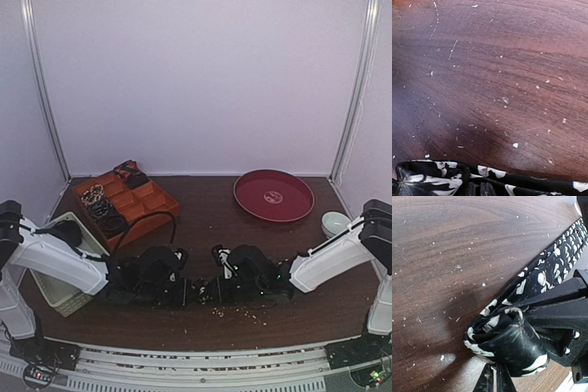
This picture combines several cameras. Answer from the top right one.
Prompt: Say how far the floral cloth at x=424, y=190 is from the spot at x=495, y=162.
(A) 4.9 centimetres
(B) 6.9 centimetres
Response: A

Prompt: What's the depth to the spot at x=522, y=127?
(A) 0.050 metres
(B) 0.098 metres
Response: B

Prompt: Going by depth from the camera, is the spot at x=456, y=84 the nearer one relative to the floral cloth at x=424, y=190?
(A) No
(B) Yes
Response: A

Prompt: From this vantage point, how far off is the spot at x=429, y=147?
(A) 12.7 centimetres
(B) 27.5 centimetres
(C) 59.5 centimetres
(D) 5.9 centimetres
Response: A

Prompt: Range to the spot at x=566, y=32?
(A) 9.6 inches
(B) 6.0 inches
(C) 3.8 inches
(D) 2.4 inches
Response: C

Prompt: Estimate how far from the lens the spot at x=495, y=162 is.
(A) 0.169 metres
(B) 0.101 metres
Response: B

